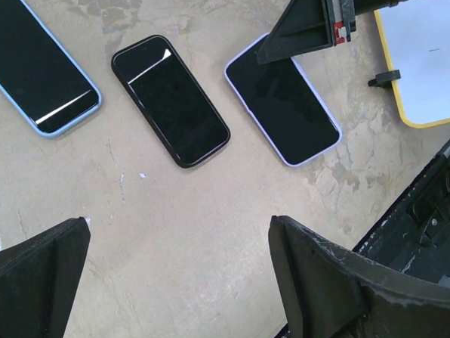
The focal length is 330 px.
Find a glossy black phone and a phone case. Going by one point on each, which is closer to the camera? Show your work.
Glossy black phone: at (288, 110), depth: about 38.3 cm
Phone case: at (88, 113), depth: about 33.2 cm
Depths: 33.2 < 38.3
Closer: phone case
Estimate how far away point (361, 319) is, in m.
0.072
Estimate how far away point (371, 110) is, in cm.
47.4
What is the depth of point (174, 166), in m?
0.360
